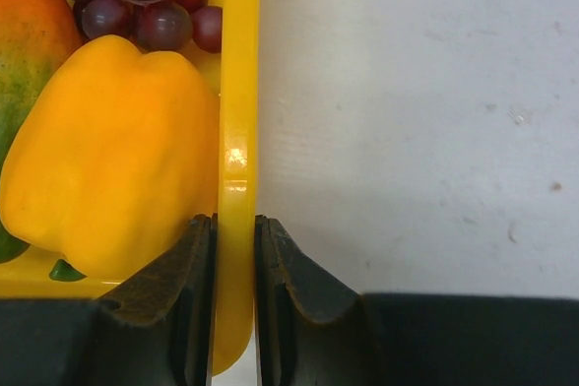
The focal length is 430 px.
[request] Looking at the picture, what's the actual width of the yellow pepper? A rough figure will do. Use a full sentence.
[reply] A gripper closing on the yellow pepper needs an opening of about 0.06 m.
